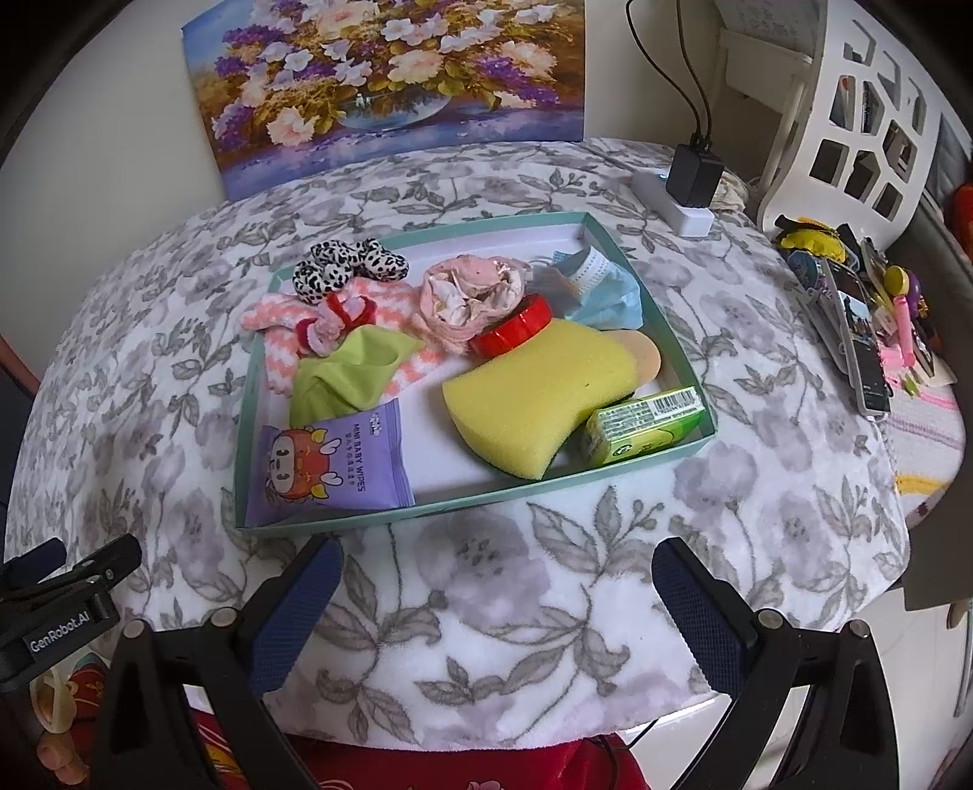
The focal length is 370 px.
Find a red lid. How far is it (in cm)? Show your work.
Pixel: (514, 332)
Opposite edges: (479, 357), (546, 302)
Apparent size = sqrt((546 - 479)^2 + (357 - 302)^2) = 87 px
True size: about 5.3 cm
Depth = focal length * true size / apparent size = 370 * 5.3 / 87 = 22.5 cm
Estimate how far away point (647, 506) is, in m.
0.205
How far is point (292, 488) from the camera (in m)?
0.173
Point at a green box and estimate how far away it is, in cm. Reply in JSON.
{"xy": [645, 429], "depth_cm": 17.4}
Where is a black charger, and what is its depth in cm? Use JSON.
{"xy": [694, 183], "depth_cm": 27.7}
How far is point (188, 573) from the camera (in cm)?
18.6
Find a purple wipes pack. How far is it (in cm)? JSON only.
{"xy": [335, 465], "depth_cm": 18.5}
